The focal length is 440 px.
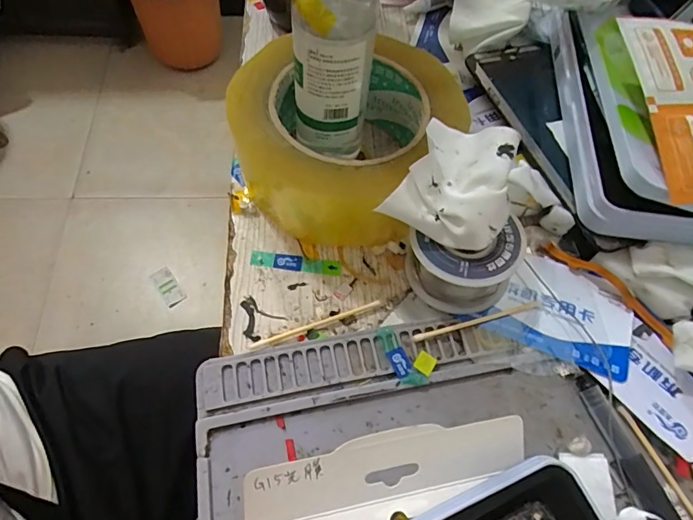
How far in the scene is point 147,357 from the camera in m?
0.417

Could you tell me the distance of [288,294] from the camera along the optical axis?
229mm

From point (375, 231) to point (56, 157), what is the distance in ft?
4.215

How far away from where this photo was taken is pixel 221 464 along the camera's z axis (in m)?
0.186

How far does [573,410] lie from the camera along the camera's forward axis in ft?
0.682

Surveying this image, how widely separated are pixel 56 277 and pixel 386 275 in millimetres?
1025

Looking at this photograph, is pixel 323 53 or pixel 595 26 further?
pixel 595 26

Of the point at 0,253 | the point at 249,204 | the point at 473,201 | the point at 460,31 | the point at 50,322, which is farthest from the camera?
the point at 0,253

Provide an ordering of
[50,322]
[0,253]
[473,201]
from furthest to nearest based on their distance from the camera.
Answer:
[0,253]
[50,322]
[473,201]

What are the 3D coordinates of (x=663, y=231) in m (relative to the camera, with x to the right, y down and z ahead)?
(0.166, -0.015, 0.231)

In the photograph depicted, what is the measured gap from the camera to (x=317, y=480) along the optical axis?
0.171 metres

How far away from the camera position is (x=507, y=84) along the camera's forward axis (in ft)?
0.949

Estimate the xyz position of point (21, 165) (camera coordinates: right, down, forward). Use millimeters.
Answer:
(-882, -256, 1200)

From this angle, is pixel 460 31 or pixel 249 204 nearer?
pixel 249 204

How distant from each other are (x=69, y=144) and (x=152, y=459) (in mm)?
1131

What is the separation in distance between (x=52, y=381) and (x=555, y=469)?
38.7 centimetres

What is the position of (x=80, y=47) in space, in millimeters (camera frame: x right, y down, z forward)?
(-803, -644, 1338)

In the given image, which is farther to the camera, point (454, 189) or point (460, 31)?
point (460, 31)

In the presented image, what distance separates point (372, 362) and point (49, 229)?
1126mm

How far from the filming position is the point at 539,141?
0.880ft

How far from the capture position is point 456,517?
0.549 feet

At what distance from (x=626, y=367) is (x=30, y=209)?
124.8cm

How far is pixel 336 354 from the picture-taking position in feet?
0.687
